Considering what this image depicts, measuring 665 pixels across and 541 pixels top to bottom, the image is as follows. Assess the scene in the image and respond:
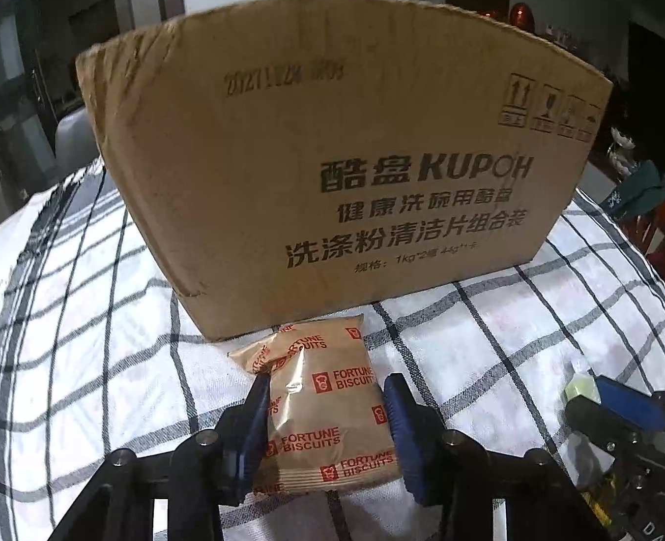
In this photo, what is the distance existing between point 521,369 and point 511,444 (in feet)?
0.147

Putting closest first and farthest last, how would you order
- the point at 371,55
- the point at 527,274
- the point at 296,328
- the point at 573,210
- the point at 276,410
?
1. the point at 371,55
2. the point at 276,410
3. the point at 296,328
4. the point at 527,274
5. the point at 573,210

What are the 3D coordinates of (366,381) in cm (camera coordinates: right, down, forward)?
(1.3, 4.1, 10.8)

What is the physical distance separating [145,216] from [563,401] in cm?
22.1

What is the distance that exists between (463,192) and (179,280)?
0.415ft

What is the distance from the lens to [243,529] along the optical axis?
0.299ft

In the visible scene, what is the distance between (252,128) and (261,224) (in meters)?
0.037

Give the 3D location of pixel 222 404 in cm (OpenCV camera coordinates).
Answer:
(-5.5, 6.5, 13.2)

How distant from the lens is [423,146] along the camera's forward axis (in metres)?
0.099

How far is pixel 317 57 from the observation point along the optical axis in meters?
0.068

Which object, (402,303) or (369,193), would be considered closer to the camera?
(369,193)

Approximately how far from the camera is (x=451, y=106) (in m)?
0.088

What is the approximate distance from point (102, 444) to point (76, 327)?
9.9cm

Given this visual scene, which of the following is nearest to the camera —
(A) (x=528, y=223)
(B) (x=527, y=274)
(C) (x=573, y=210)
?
(A) (x=528, y=223)

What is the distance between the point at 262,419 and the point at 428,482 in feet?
0.183

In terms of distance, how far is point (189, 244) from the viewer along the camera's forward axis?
10.1 centimetres

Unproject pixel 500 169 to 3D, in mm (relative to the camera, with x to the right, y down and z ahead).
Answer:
(75, -47, 116)

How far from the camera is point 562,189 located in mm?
137

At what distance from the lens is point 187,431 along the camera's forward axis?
12.2 cm

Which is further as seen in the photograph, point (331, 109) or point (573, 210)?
point (573, 210)

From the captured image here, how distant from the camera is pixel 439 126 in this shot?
94 mm

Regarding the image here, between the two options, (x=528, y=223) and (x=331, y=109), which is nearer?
(x=331, y=109)

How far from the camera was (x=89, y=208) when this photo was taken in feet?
0.915
